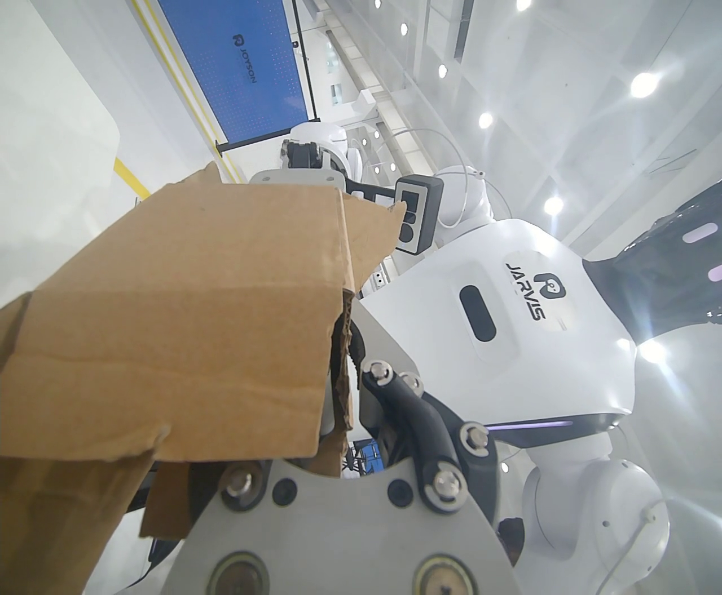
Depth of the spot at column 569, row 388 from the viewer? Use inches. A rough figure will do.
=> 10 inches
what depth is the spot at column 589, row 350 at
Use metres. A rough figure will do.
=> 0.26 metres
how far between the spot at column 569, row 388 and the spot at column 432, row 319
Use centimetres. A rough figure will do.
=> 15 centimetres
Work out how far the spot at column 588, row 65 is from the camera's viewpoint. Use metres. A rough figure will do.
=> 2.81 metres
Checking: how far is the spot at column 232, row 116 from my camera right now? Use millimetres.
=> 2607 millimetres
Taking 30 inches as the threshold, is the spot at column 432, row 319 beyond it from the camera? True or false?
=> False
